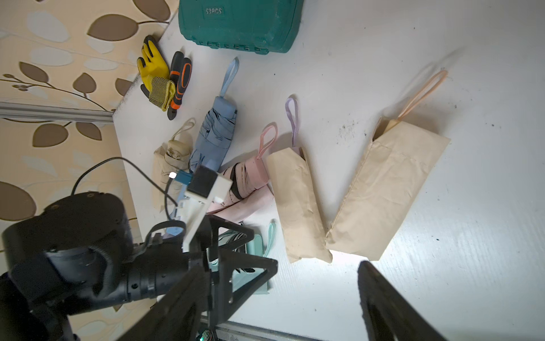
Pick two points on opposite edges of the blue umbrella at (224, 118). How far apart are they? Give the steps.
True size ≈ 6.2 cm
Edges: (207, 112), (235, 123)
Size in the image = sqrt((235 - 207)^2 + (123 - 112)^2) = 30 px
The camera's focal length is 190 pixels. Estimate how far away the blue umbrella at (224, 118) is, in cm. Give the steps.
Depth = focal length * true size / size in the image = 190 * 6.2 / 30 = 39.3 cm
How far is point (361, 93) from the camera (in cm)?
25.4
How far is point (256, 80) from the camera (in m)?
0.345
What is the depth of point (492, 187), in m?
0.197
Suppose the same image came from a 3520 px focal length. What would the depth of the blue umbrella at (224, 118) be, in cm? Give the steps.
Depth = focal length * true size / size in the image = 3520 * 6.2 / 30 = 727.5 cm
